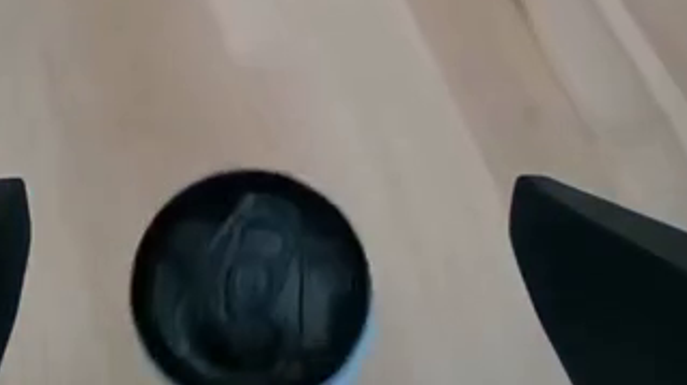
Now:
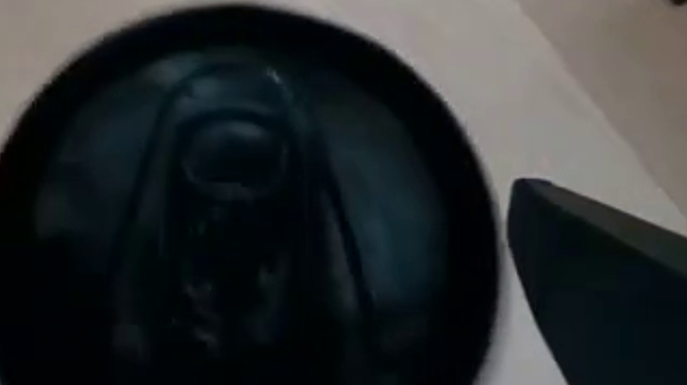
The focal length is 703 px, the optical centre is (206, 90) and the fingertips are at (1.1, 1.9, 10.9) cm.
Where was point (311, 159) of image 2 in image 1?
[289, 257]
